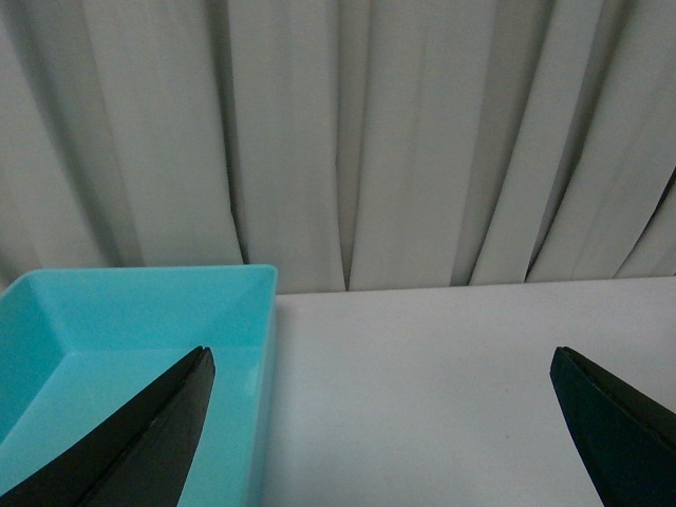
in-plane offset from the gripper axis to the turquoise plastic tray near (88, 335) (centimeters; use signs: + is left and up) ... (27.2, -22.1)
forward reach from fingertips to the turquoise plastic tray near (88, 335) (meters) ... 0.267
